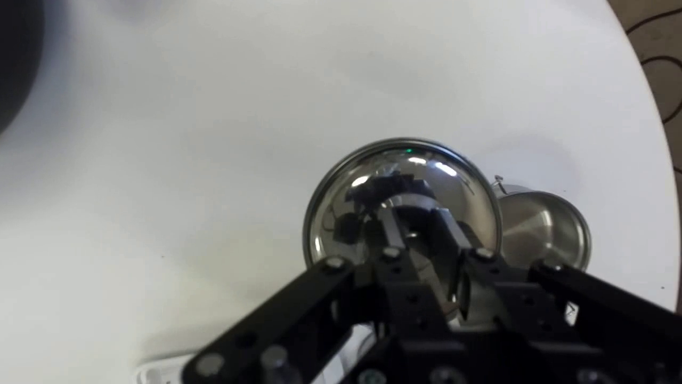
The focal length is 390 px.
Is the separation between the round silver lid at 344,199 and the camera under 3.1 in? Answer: no
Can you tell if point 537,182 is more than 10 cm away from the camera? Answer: yes
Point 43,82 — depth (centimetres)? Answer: 27 cm.
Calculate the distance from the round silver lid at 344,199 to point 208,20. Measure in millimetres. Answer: Just about 166 mm.
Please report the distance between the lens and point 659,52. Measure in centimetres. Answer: 105 cm, roughly.
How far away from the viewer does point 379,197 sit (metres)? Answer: Around 0.19 m.
